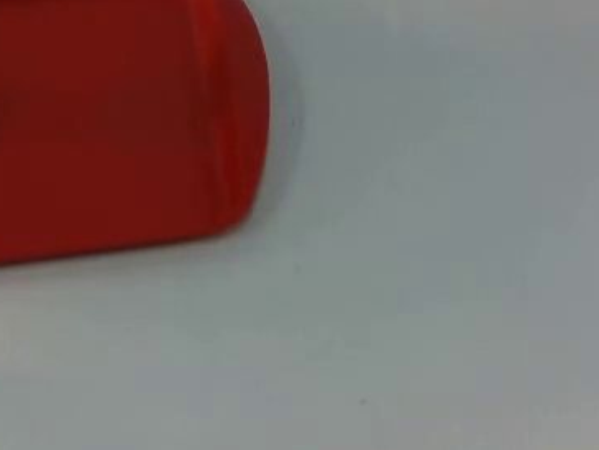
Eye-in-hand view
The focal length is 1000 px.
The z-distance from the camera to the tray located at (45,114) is twenty-four inches.
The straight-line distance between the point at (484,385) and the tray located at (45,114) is twelve inches.
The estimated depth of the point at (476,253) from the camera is twenty inches.
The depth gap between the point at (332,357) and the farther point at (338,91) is five inches.
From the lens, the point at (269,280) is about twenty inches away.
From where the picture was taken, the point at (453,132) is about twenty-three inches away.
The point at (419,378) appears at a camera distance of eighteen inches.
